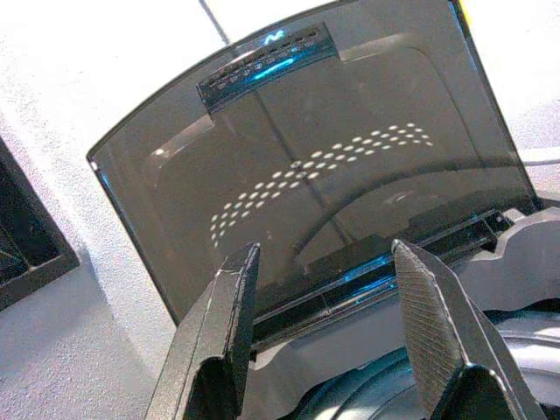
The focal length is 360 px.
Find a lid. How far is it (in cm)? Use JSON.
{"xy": [343, 131], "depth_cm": 36.9}
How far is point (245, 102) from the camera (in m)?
0.36
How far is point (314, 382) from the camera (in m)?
0.40
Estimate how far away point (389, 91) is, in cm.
36.4
